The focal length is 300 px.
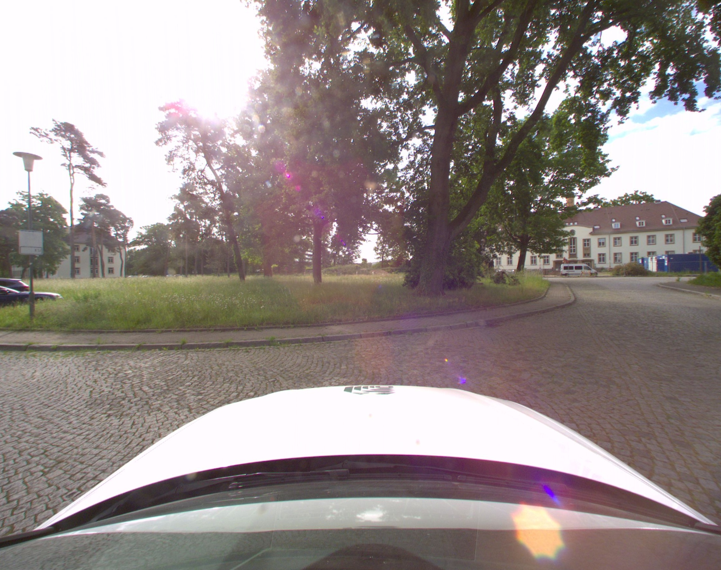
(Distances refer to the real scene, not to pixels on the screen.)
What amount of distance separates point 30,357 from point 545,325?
1222 centimetres

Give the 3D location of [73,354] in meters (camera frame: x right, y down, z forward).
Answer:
(-6.21, 1.48, 6.70)

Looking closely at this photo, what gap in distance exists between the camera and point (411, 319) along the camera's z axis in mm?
9598

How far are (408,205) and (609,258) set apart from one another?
82724mm

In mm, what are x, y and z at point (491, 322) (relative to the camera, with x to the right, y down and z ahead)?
(4149, 1173, 9598)

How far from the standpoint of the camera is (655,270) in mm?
45965

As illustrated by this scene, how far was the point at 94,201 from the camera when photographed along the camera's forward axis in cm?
6062

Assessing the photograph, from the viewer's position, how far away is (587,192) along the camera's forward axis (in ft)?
109

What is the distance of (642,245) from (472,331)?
8699cm

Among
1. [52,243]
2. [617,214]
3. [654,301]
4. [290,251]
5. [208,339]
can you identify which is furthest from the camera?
[617,214]

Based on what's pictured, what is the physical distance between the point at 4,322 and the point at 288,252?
94.9ft

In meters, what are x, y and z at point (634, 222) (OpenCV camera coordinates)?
(64.82, -14.47, 70.00)

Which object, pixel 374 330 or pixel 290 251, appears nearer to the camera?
pixel 374 330

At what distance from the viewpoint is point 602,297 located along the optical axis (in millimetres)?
15444

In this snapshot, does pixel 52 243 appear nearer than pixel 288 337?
No

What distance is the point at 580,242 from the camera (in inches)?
2943

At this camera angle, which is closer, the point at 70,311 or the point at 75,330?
the point at 75,330

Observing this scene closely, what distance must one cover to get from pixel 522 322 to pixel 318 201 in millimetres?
7188

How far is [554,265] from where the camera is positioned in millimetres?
78164

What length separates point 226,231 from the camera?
3230 centimetres

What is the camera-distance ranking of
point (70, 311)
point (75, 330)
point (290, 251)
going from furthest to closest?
point (290, 251) > point (70, 311) > point (75, 330)

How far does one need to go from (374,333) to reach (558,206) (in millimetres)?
34046

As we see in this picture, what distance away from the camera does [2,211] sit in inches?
1937
